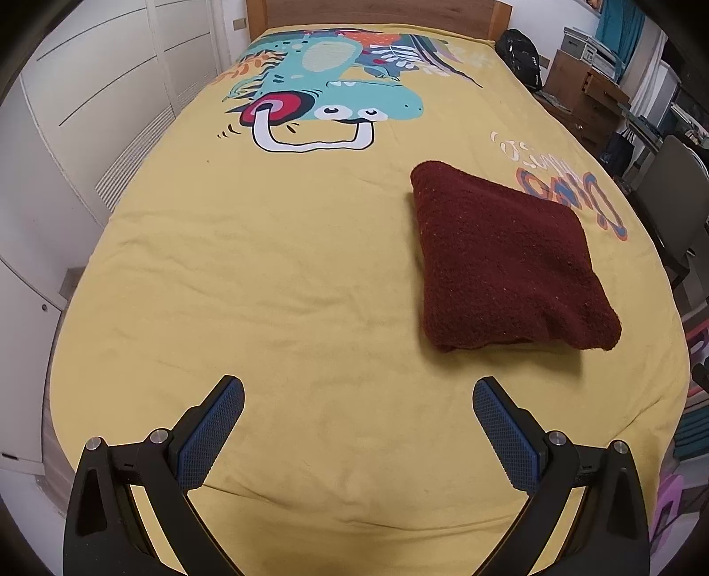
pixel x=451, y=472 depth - 8.9 inches
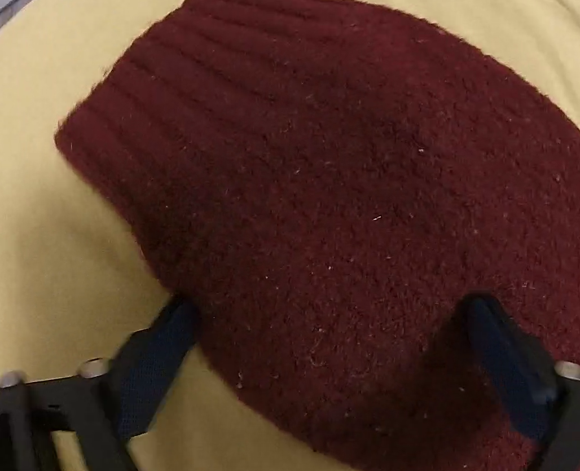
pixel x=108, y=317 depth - 5.7 inches
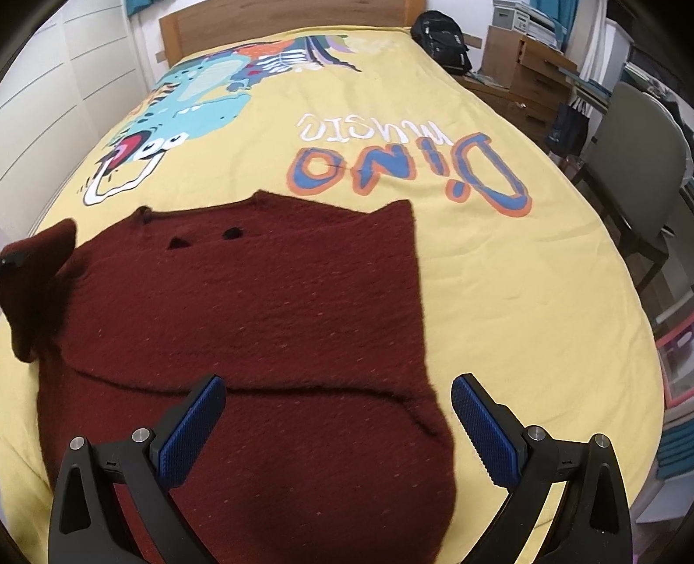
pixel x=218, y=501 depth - 5.5 inches
